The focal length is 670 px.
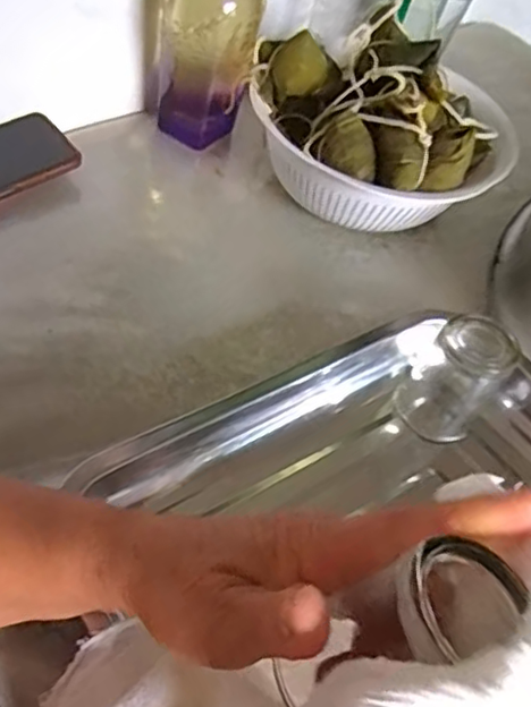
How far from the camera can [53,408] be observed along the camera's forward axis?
425 millimetres

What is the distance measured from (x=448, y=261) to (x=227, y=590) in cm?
43.7

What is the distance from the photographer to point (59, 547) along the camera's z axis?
0.271m

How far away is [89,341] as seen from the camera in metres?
0.462

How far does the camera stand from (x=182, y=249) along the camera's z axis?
0.557m

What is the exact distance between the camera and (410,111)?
0.501 metres

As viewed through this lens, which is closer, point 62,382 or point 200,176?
point 62,382

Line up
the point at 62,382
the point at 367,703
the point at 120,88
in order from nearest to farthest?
the point at 367,703 < the point at 62,382 < the point at 120,88

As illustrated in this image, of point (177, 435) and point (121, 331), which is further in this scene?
point (121, 331)

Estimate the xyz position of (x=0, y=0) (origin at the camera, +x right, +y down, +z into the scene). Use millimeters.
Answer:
(-206, -275, 490)

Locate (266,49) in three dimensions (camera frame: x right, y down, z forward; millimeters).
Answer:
(-2, -250, 553)

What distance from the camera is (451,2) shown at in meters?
0.742

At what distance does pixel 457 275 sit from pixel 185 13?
31.1cm

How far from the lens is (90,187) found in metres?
0.571

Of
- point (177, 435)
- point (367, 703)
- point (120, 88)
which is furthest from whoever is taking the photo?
point (120, 88)

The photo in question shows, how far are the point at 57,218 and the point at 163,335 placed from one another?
149 millimetres

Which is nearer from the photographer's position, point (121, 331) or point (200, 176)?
point (121, 331)

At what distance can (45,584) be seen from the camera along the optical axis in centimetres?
27.0

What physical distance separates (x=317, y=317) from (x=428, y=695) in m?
0.378

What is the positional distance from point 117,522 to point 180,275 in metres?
0.289

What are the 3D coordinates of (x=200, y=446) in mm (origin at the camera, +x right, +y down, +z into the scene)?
(-41, 57, 406)

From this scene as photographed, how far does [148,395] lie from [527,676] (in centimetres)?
31.0

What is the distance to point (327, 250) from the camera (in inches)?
23.12
